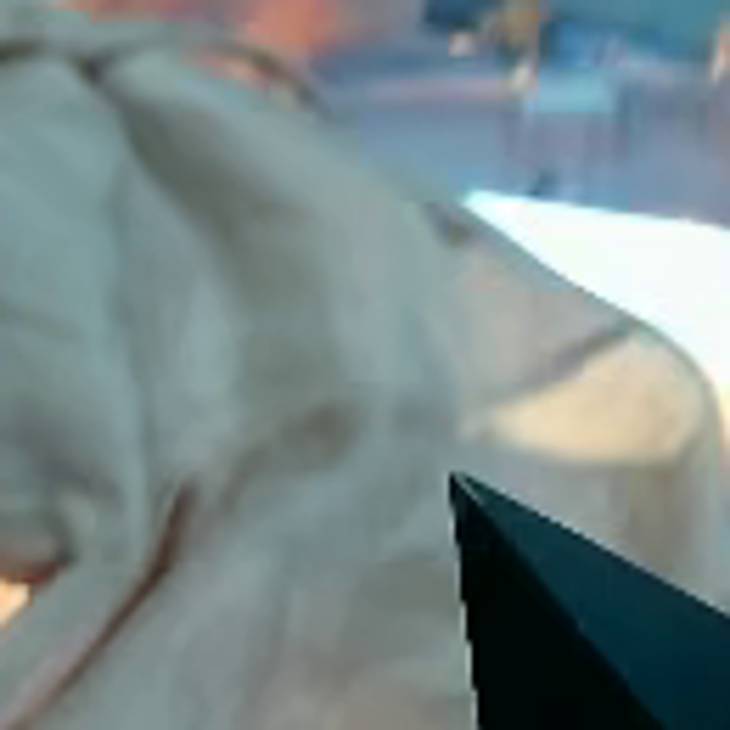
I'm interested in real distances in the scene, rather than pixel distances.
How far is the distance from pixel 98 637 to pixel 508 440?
0.413 feet

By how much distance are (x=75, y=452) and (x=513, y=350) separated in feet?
0.42

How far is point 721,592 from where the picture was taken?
1.185 feet

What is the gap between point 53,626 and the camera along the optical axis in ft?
1.11

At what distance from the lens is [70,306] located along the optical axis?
35.6 cm

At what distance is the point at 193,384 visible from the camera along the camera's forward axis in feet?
1.20

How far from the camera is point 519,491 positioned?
0.36 m

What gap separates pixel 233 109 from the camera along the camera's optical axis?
39.0 centimetres

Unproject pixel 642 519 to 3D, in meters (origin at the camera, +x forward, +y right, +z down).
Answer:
(0.366, 0.075, 0.042)

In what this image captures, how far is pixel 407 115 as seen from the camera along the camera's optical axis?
410 mm

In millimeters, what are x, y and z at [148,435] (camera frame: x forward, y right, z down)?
(355, -60, 20)

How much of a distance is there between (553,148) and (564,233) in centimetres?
2.8

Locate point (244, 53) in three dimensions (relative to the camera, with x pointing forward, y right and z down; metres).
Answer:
(0.415, -0.039, -0.101)

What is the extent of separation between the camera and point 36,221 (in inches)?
14.21

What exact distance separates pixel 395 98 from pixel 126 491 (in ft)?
0.51

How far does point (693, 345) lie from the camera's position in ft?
1.26

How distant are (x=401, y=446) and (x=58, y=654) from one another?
110 millimetres

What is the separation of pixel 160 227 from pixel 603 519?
5.94 inches
